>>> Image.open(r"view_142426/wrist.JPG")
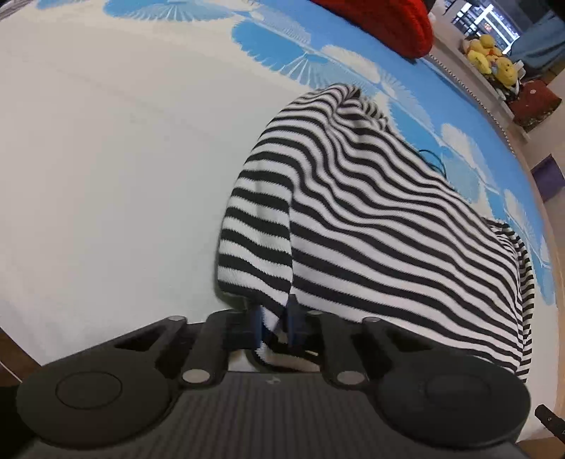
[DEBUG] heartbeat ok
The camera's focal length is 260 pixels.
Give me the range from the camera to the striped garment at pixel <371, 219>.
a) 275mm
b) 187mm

b

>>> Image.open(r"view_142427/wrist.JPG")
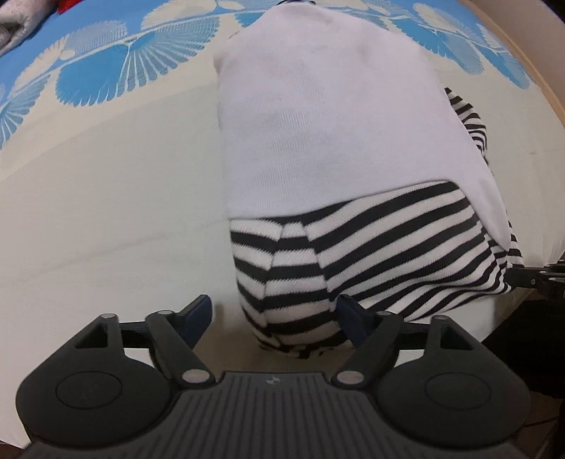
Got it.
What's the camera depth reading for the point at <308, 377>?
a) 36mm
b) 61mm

b

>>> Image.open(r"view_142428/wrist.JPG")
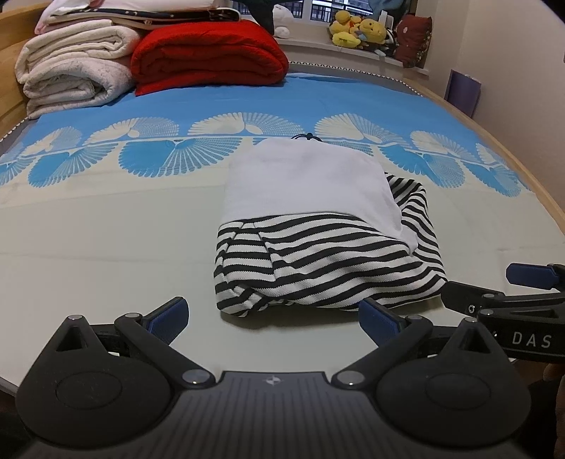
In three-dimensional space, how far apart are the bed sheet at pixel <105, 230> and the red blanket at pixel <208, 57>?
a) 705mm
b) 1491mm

a

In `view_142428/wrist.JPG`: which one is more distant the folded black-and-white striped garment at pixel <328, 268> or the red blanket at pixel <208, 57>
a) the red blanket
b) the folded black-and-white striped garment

a

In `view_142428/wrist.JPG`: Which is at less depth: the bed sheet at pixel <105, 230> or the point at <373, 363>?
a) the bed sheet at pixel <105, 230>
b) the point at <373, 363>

b

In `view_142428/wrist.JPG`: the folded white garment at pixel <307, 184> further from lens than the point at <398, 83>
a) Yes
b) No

b

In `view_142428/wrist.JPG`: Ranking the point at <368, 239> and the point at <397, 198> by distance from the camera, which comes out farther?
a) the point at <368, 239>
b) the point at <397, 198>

b

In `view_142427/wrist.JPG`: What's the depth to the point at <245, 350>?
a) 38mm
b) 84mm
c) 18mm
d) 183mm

d

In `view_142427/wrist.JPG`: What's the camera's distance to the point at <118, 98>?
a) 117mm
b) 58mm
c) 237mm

c

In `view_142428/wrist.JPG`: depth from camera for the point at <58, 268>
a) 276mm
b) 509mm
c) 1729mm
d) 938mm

a

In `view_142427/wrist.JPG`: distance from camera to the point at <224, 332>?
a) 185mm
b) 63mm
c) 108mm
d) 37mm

a

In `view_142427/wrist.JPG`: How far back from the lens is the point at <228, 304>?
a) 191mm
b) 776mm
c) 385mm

a

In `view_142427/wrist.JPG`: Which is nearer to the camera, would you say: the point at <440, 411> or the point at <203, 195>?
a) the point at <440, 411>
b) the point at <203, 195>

a

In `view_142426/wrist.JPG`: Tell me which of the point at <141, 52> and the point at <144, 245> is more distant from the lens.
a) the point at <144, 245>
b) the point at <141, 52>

b

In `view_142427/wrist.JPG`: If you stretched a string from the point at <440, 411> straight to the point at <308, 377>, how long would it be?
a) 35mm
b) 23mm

a

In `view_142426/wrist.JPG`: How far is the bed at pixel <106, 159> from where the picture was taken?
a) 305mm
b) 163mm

b

